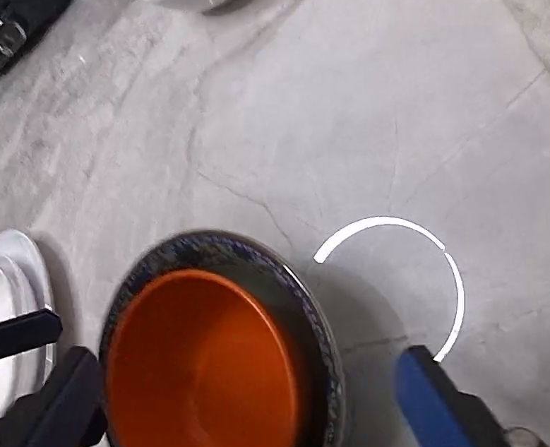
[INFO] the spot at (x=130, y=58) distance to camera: 34.0 cm.
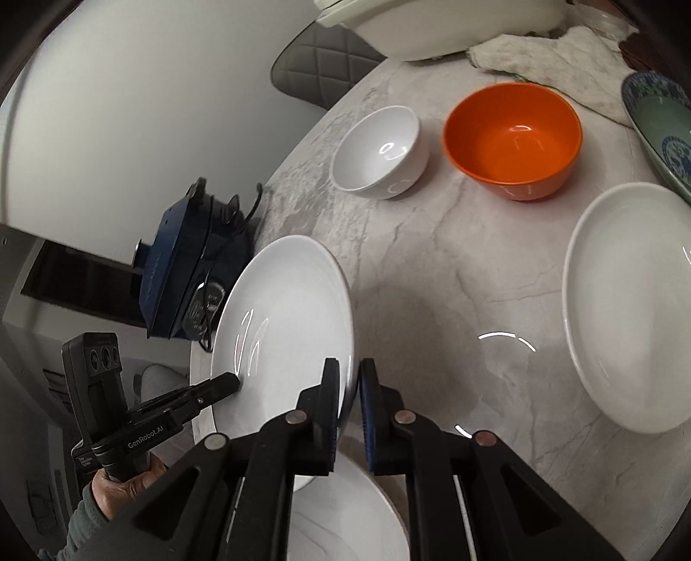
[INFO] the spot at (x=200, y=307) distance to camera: 47.0 cm.
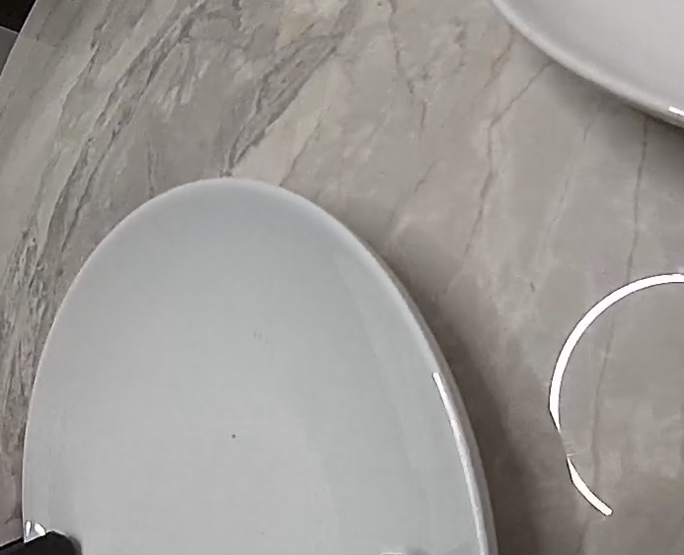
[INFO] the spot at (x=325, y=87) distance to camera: 19.7 cm.
